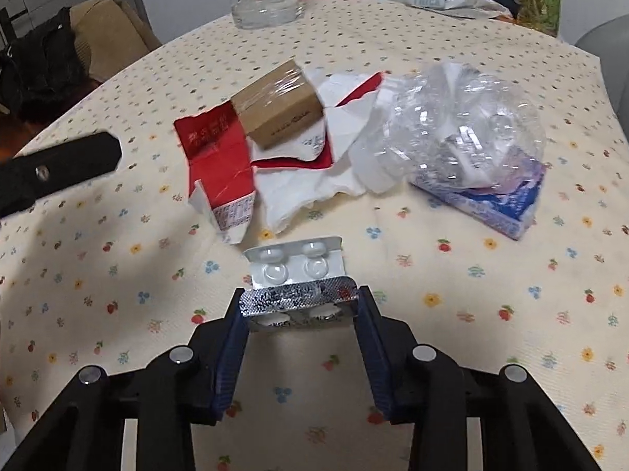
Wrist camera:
What's the small brown cardboard box near [278, 105]'s width? Reply in plain English.
Approximately 4.5cm.

